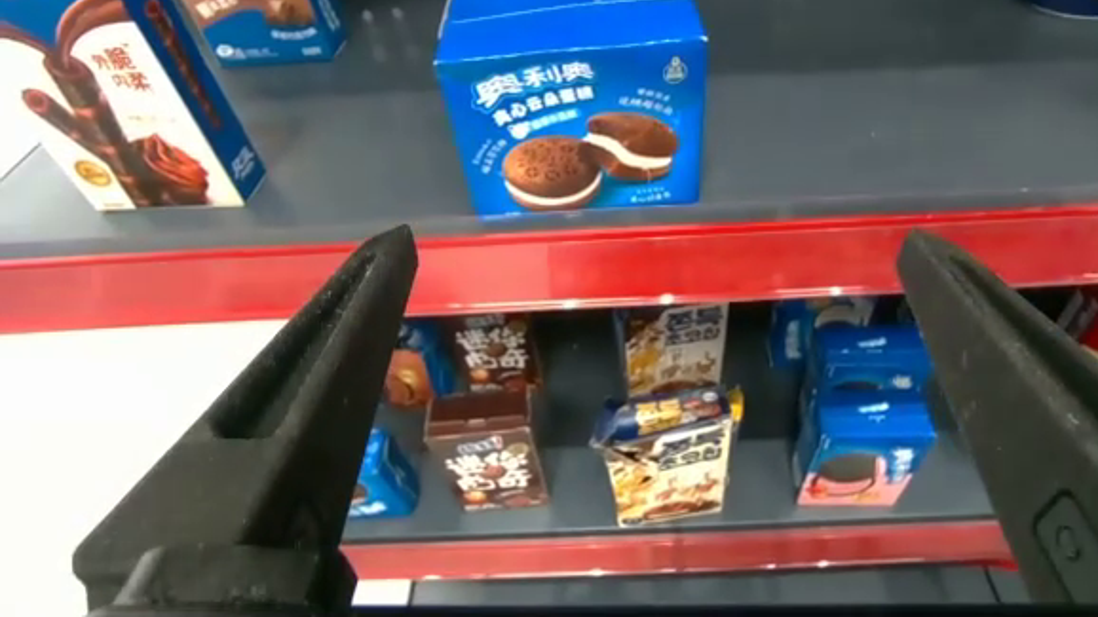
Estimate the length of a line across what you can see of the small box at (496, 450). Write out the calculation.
Actual size ≈ 9.4 cm
Edge pixels: (438, 460), (534, 444)
Apparent size = √((534 − 438)² + (460 − 444)²) = 97 px
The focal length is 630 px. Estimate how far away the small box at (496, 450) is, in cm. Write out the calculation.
Depth = focal length × actual size ÷ apparent size = 630 × 9.4 ÷ 97 = 61.1 cm
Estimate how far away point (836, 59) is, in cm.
40.7
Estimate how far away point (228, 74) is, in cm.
43.9
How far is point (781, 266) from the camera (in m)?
0.32
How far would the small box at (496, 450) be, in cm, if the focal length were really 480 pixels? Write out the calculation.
Depth = focal length × actual size ÷ apparent size = 480 × 9.4 ÷ 97 = 46.5 cm
